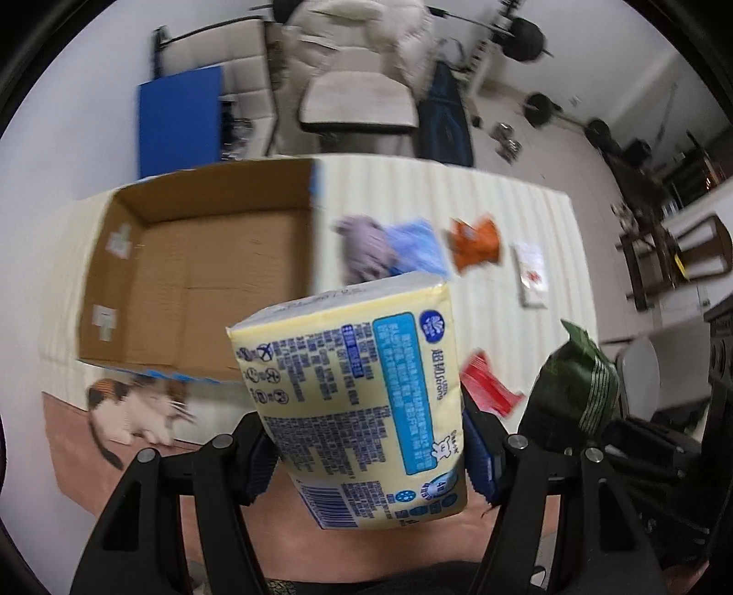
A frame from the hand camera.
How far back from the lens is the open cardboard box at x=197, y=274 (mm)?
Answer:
The depth is 309 millimetres.
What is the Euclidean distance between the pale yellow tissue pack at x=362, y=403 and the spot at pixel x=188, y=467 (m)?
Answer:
Around 0.062 metres.
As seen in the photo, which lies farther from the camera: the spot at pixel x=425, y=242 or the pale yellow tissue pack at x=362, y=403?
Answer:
Probably the spot at pixel x=425, y=242.
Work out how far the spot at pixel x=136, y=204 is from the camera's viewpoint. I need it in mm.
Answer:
I'd say 273 millimetres.
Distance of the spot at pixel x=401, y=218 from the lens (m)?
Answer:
About 0.361 metres.
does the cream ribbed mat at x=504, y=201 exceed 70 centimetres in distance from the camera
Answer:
No
